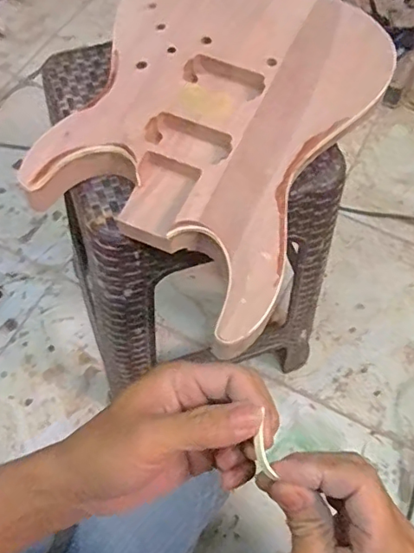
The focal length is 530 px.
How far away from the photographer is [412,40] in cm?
119.1

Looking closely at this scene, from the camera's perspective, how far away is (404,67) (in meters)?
1.223

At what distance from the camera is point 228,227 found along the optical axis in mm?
469

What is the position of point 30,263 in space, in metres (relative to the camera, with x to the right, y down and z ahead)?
(-0.343, -0.020, 1.024)

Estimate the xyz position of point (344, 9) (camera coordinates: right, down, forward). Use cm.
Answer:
(15.2, -29.1, 61.6)

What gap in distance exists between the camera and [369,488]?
0.822 feet

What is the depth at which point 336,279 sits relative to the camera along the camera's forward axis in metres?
1.008

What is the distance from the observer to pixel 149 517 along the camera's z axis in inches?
23.76

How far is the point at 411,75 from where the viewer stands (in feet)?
4.084

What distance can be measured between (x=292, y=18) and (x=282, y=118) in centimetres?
14.9

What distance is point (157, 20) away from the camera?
589 mm

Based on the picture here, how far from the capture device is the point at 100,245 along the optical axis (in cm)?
53.0

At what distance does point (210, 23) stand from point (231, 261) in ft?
0.947

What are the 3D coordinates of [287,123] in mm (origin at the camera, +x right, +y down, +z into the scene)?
(77, -143, 523)

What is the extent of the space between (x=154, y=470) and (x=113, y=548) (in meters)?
0.349

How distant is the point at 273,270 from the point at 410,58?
0.974m
